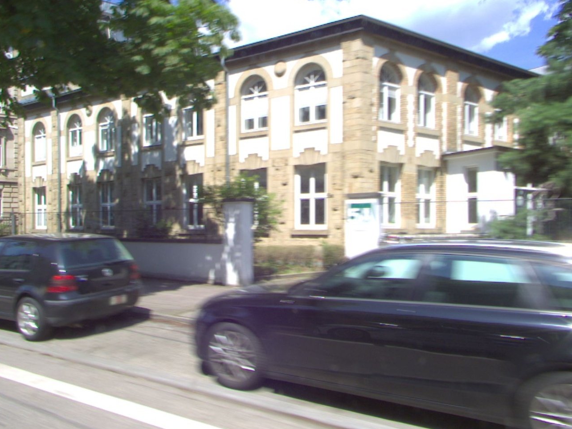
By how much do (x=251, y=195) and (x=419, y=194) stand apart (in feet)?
32.6

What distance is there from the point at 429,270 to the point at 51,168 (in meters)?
24.2

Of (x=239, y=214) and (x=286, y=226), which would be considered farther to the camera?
(x=286, y=226)

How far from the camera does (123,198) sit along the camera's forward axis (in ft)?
66.4

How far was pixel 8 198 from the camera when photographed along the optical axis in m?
31.6

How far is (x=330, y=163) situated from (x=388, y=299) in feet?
35.1

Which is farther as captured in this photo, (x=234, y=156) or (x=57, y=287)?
(x=234, y=156)

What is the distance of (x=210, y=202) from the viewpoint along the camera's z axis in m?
10.7

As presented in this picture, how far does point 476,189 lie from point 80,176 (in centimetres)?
1874

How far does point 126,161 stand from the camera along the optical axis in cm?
2024

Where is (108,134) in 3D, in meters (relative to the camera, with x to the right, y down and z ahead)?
(-8.78, -3.78, 21.21)

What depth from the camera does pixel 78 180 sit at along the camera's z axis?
72.2 feet

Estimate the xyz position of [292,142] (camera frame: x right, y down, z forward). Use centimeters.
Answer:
(20, -255, 1620)

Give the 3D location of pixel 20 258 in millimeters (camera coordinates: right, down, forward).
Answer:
(-3982, 636, 6308)

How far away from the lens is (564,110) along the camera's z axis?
11.1m

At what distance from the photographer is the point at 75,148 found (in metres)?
22.6

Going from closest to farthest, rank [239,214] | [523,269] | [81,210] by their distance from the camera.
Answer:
[523,269]
[239,214]
[81,210]

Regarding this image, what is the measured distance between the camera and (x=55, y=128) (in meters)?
22.9

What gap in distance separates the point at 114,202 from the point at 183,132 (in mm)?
5564

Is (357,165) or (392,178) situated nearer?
(357,165)

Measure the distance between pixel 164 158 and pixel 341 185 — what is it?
27.7ft

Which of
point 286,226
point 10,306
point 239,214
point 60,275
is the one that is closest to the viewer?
point 60,275

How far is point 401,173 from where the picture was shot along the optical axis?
16346 mm
